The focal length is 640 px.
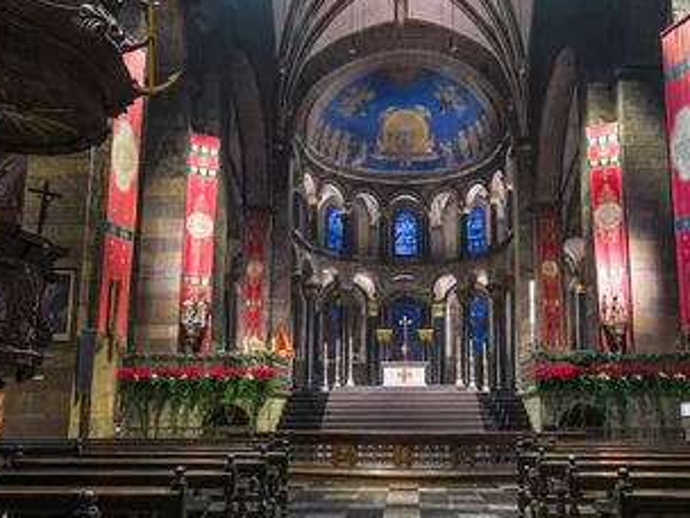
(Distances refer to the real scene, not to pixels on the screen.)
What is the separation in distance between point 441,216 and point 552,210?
35.4ft

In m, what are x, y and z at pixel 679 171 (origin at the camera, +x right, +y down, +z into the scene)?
(5.32, -1.37, 9.90)

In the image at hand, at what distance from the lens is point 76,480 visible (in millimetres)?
3660

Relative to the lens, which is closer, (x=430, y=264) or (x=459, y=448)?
(x=459, y=448)

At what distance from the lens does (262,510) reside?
500 cm

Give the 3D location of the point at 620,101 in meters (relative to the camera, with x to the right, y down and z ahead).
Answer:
(6.08, -3.44, 13.91)

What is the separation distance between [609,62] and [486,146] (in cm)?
1452

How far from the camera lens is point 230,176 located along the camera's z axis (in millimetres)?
21886

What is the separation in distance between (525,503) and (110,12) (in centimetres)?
557

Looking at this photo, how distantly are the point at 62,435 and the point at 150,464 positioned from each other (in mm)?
4696

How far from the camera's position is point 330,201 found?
31.5 meters

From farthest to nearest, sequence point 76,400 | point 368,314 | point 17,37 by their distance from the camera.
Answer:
point 368,314 > point 76,400 > point 17,37

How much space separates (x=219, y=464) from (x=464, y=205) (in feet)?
90.4

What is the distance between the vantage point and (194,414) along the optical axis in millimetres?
11783

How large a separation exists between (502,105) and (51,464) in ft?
75.8

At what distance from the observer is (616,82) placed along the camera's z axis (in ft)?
46.5

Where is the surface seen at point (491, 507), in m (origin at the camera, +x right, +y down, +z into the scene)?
(1.78, 3.00, 7.46)

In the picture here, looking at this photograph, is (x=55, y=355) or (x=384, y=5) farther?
(x=384, y=5)

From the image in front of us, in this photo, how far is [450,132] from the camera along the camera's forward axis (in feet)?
102

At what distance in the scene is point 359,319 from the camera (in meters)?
31.4

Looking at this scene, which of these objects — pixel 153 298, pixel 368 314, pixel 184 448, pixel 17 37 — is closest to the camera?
pixel 17 37

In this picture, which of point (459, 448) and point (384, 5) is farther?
point (384, 5)

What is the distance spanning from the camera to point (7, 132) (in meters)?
5.83
